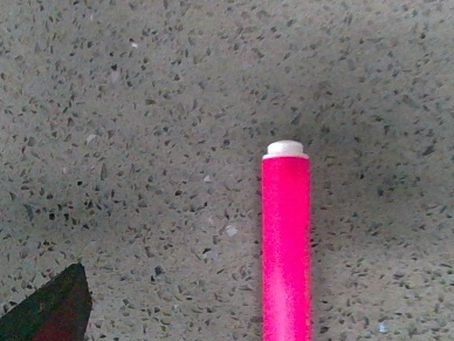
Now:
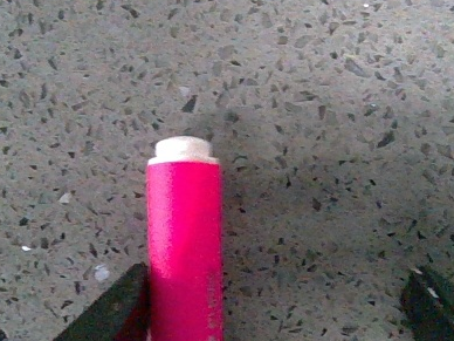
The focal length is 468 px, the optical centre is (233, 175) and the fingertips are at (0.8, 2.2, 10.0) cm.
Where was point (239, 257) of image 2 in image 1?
[327, 224]
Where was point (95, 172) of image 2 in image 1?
[229, 162]
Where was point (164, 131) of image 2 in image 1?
[278, 136]
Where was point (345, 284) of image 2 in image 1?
[397, 245]
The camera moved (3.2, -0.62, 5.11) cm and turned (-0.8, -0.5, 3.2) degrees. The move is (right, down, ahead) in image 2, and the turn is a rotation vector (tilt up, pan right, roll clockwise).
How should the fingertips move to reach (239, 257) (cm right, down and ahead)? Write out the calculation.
Same point in image 1: (327, 224)
Lens distortion: small
Corrected for the turn = (327, 224) rotated by (0.8, 0.5, -3.2) degrees = (334, 212)
Shift in x = 334 - 239 = 95 px
Pixels from centre = 334 - 233 = 101 px
Depth = (focal length * move right - pixels from centre * move ahead) / shift = (468 * 3.2 - 101 * 5.11) / 95 = (1497.6 - 516.11) / 95 = 981.49 / 95 = 10.3 cm
Right of the camera = (x - centre x) * depth / focal length = (239 - 233) * 10.3 / 468 = 0.1 cm
Down from the camera = (y - centre y) * depth / focal length = (257 - 175) * 10.3 / 468 = 1.8 cm
From the fingertips = (right, down, depth) - fingertips = (0.1, 1.8, 10.3) - (0.8, 2.2, 10.0) = (-0.7, -0.4, 0.3) cm
Between the fingers? maybe
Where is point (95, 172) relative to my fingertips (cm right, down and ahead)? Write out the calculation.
Same point in image 1: (229, 162)
Lens distortion: small
Corrected for the turn = (229, 162) rotated by (0.8, 0.5, -3.2) degrees = (232, 156)
Shift in x = 232 - 95 = 137 px
Pixels from centre = 232 - 233 = -1 px
Depth = (focal length * move right - pixels from centre * move ahead) / shift = (468 * 3.2 - (-1) * 5.11) / 137 = (1497.6 - (-5.11)) / 137 = 1502.71 / 137 = 11.0 cm
Right of the camera = (x - centre x) * depth / focal length = (95 - 233) * 11.0 / 468 = -3.2 cm
Down from the camera = (y - centre y) * depth / focal length = (172 - 175) * 11.0 / 468 = -0.1 cm
From the fingertips = (right, down, depth) - fingertips = (-3.2, -0.1, 11.0) - (0.8, 2.2, 10.0) = (-4.0, -2.3, 1.0) cm
Between the fingers? no
